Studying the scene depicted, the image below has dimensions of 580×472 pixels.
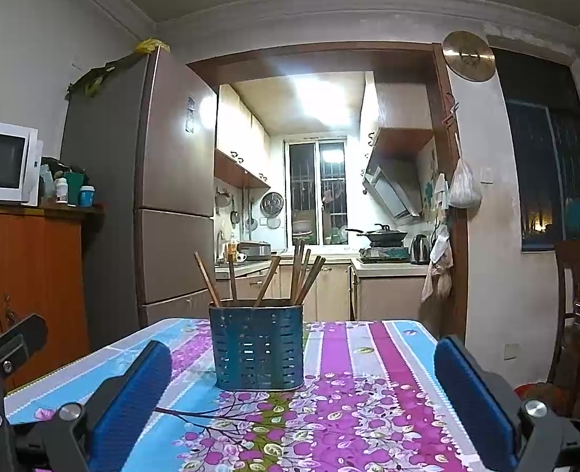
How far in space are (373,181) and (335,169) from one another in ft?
3.37

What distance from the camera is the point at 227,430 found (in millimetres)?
350

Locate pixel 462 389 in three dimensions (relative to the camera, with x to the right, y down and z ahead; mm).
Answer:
(56, 50, 85)

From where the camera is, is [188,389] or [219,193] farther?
[219,193]

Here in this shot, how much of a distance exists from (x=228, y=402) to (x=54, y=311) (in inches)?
33.41

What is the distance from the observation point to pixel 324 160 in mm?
3966

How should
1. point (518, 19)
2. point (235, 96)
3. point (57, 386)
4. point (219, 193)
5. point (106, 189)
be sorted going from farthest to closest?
1. point (219, 193)
2. point (235, 96)
3. point (518, 19)
4. point (106, 189)
5. point (57, 386)

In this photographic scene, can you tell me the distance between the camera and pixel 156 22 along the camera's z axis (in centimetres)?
176.6

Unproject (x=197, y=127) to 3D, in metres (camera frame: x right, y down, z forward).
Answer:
(-0.446, -0.522, 1.431)

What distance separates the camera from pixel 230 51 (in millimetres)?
1752

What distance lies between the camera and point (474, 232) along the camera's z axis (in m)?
1.47

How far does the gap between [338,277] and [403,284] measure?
151.4 cm

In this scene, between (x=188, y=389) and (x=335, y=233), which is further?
(x=335, y=233)

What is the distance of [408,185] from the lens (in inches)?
95.22

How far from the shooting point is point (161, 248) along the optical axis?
116.7 centimetres

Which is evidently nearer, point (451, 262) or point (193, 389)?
point (193, 389)

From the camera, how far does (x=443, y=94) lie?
1523 mm

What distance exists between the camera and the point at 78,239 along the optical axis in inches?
40.24

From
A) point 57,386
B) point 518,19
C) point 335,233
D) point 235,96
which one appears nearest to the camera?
point 57,386

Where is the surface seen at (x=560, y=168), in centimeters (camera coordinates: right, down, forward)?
(172.4, -46.7, 147.2)

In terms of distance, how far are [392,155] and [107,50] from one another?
2211 mm

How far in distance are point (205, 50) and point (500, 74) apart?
190.6 cm

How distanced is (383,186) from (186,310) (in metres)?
2.11
